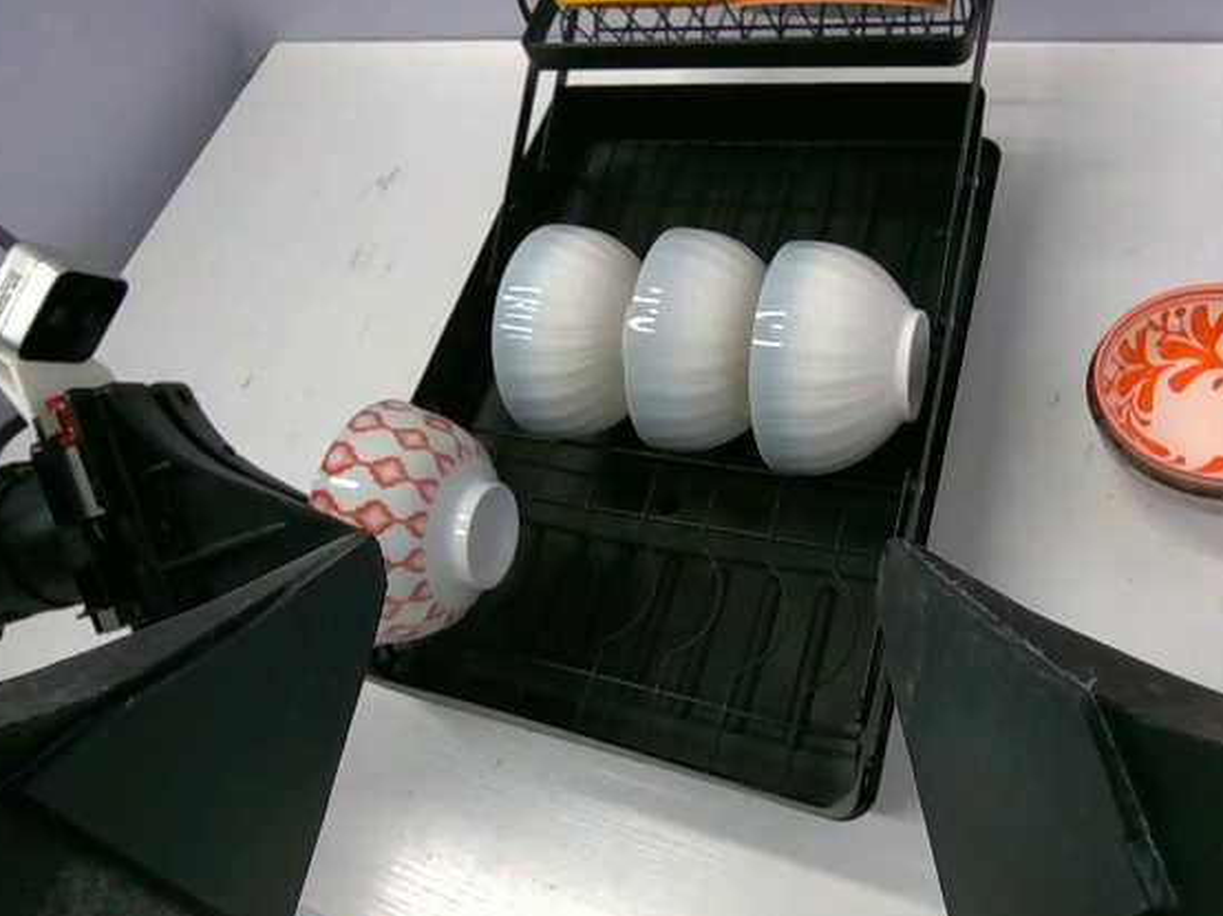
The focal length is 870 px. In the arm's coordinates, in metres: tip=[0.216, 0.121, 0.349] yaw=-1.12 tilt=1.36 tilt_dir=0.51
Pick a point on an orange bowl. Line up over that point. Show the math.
Orange bowl: pixel (1219, 378)
Where the gripper would land: (834, 780)
Gap right in the picture ≈ 0.219 m
Gap up in the picture ≈ 0.195 m
Picture right, in the arm's axes = (cos(yaw), sin(yaw)) = (cos(-1.12), sin(-1.12)) = (0.436, -0.900)
Picture up, in the arm's axes = (-sin(yaw), cos(yaw)) = (0.900, 0.436)
Move = gap right × picture right + gap up × picture up = 0.219 × (0.436, -0.900) + 0.195 × (0.900, 0.436) = (0.271, -0.112) m
Target = tip + move = (0.216, 0.121) + (0.271, -0.112) = (0.487, 0.009) m
Length of the move = √(0.271² + (-0.112)²) = 0.293 m
Lined up before the move (within 0.02 m)? 0.293 ≥ 0.02, so no
